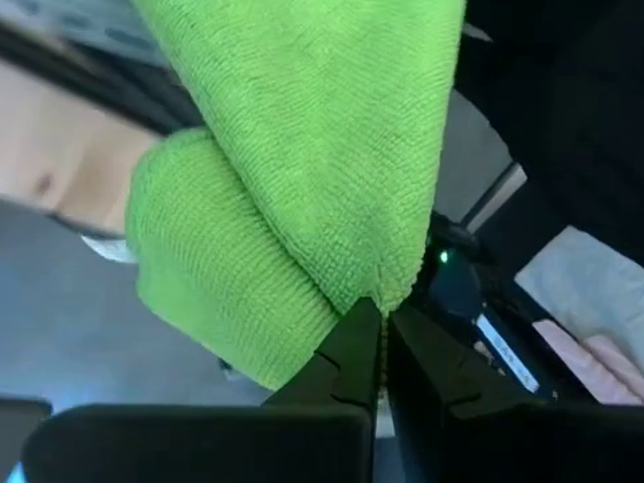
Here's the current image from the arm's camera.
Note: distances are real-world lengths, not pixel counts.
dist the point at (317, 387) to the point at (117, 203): 42.6 centimetres
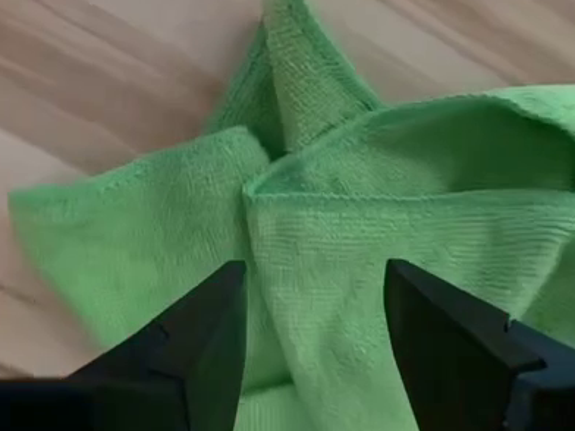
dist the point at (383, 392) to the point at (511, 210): 7.4 centimetres
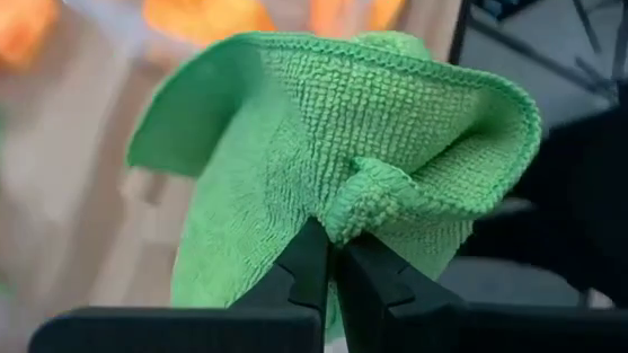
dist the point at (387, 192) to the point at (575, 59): 235.5 centimetres
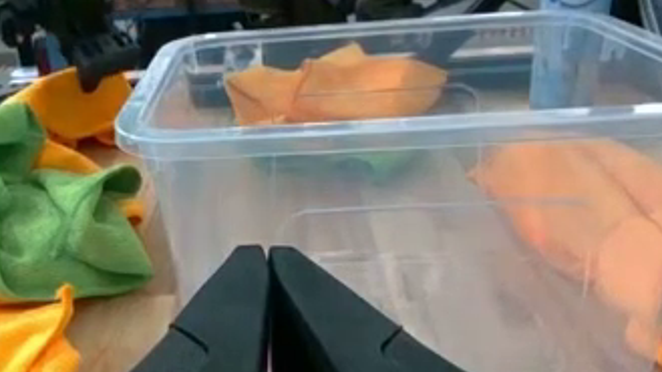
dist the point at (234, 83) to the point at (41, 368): 20.0 centimetres
